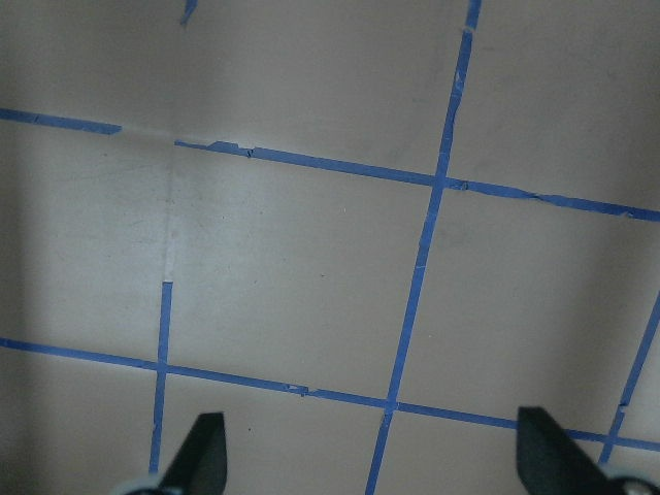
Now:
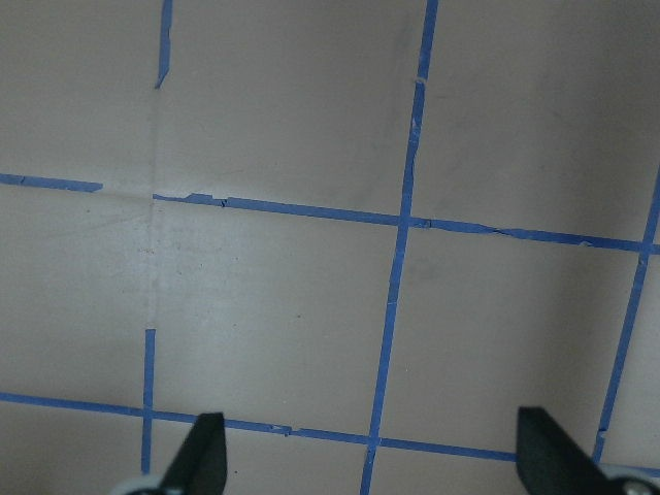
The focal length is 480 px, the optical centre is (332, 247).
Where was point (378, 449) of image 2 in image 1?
[395, 413]
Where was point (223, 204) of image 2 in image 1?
[249, 154]
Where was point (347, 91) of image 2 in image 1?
[388, 37]
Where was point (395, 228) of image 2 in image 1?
[429, 188]
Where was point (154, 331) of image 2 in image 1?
[171, 284]
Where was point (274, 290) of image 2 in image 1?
[298, 247]
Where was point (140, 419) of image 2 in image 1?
[154, 372]
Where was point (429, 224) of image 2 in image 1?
[465, 186]
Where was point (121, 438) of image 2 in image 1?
[133, 391]
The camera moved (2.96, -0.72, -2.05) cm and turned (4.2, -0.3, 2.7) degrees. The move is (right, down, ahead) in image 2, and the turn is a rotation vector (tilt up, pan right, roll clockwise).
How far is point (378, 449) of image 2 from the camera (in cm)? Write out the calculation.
In image 1: (395, 413)
Lens distortion: small
With the camera's turn undone = (395, 413) rotated by (-4.2, 0.3, -2.7) degrees = (408, 450)
Shift in x = 408 - 378 = 30 px
Pixels from centre = 408 - 332 = 76 px
Depth = (focal length * move right - pixels from centre * move ahead) / shift = (480 * 2.96 - 76 * (-2.05)) / 30 = (1420.8 - (-155.8)) / 30 = 1576.6 / 30 = 52.6 cm
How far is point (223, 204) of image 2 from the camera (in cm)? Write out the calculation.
In image 1: (249, 154)
Lens distortion: small
With the camera's turn undone = (249, 154) rotated by (-4.2, 0.3, -2.7) degrees = (249, 194)
Shift in x = 249 - 223 = 26 px
Pixels from centre = 249 - 332 = -83 px
Depth = (focal length * move right - pixels from centre * move ahead) / shift = (480 * 2.96 - (-83) * (-2.05)) / 26 = (1420.8 - 170.15) / 26 = 1250.65 / 26 = 48.1 cm
